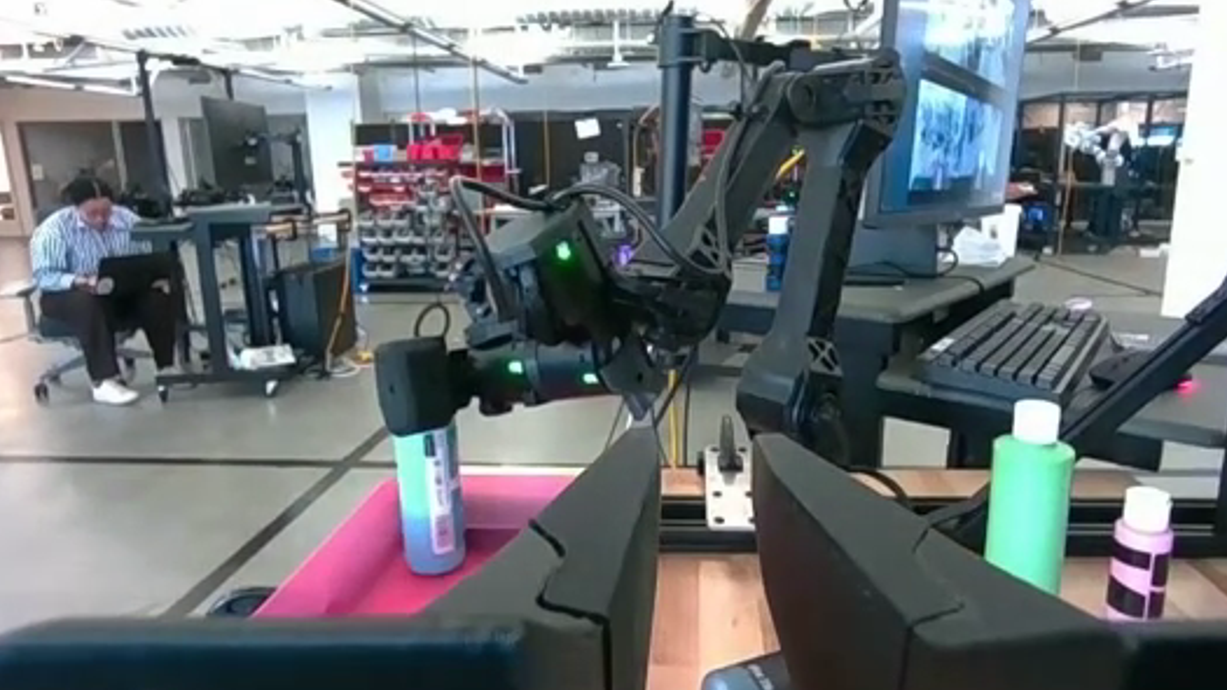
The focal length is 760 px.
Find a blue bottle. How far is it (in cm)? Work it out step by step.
Position in the image: (431, 497)
Opposite edges: (401, 503), (462, 497)
Size in pixels = √((462 − 401)² + (503 − 497)²) = 61 px
Physical size ≈ 4.7 cm
Depth = focal length × physical size / size in pixels = 760 × 4.7 / 61 = 58.6 cm
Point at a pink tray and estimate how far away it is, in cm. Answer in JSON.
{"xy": [354, 578], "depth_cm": 57.2}
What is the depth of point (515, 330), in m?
0.513
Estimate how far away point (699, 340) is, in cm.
52.7
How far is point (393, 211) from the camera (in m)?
5.448
